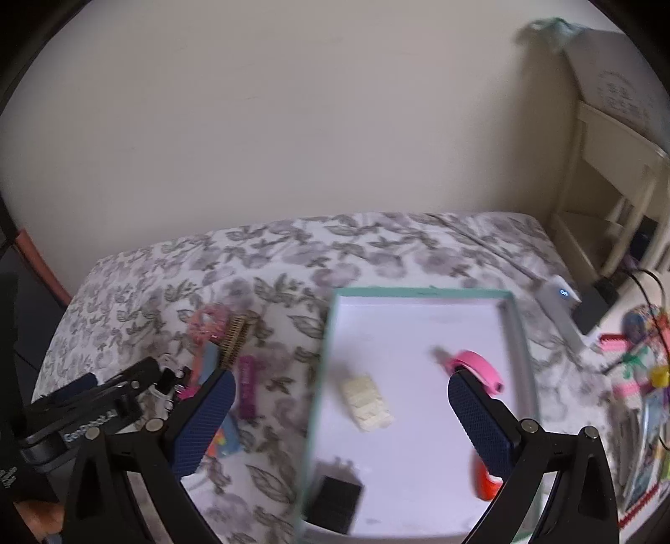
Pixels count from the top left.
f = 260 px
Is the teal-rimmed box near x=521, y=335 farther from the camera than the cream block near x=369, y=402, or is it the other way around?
teal-rimmed box

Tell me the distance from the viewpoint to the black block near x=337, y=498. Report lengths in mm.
172

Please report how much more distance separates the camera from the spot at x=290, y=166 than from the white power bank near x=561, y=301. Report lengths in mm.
168

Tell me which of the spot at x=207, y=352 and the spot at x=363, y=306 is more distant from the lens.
spot at x=363, y=306

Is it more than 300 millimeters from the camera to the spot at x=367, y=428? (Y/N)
N

